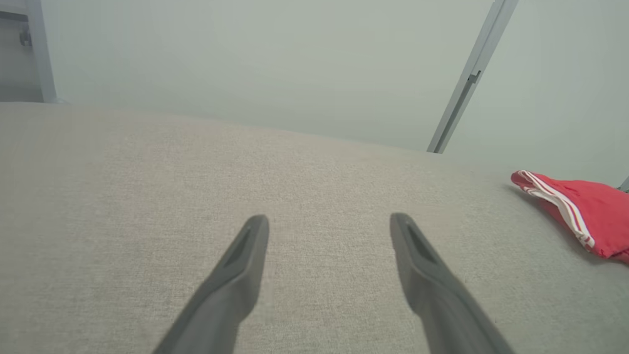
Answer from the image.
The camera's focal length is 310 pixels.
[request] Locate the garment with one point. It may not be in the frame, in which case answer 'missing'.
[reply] <610, 225>
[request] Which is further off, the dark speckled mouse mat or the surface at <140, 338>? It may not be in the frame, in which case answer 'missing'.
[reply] missing
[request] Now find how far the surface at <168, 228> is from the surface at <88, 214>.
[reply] 0.065 metres
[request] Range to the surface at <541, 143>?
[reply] 0.976 metres
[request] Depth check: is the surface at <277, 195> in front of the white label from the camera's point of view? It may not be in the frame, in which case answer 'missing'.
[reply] missing
